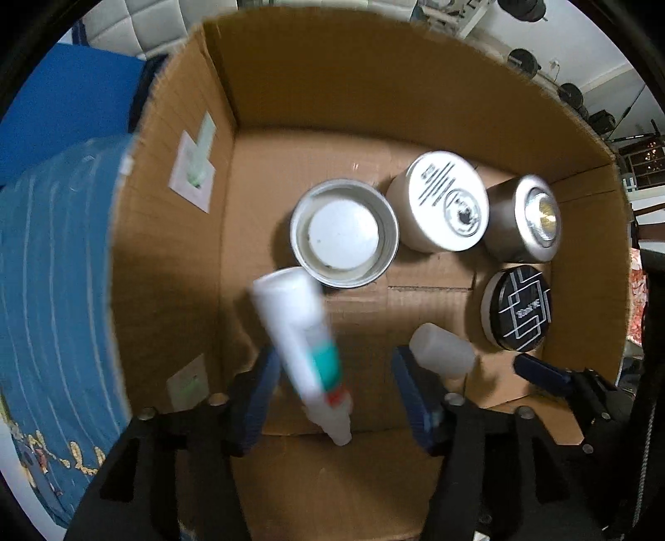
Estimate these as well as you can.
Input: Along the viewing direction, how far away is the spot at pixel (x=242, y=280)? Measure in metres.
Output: 0.161
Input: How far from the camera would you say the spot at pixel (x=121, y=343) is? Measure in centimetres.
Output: 6.5
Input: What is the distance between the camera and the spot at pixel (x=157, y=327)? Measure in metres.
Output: 0.090
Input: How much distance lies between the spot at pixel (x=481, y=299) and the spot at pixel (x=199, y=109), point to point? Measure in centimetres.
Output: 24.1
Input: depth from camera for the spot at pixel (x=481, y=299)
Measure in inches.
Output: 7.5
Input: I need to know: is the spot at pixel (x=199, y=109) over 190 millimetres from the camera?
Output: no
